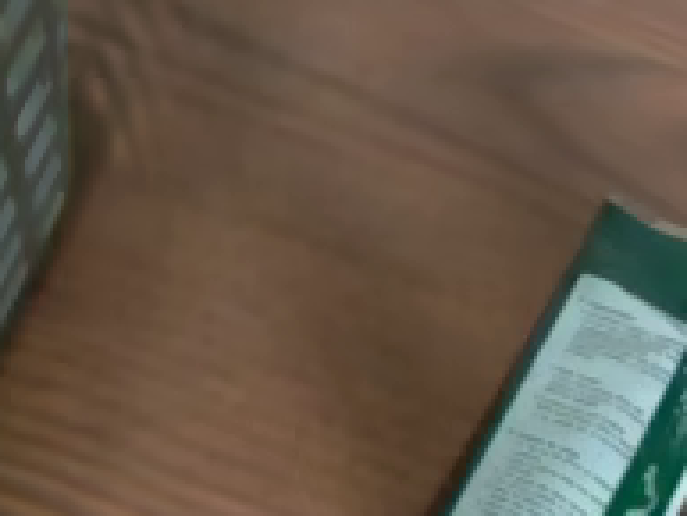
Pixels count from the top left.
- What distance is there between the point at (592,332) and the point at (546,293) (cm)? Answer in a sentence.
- The vector from the point at (592,332) to the point at (546,293) has a length of 2.7 cm.
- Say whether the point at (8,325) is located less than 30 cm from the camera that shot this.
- nope
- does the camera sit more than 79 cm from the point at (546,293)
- nope
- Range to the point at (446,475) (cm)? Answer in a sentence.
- From where the picture was taken, the point at (446,475) is about 43.2 cm away.
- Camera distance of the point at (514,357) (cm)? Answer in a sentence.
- Relative to the camera, the point at (514,357) sits at a depth of 45.6 cm.
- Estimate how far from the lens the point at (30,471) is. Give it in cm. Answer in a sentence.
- From the lens, the point at (30,471) is about 42.5 cm away.
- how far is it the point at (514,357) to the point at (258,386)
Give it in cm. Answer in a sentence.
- The estimated distance from the point at (258,386) to the point at (514,357) is 10.2 cm.
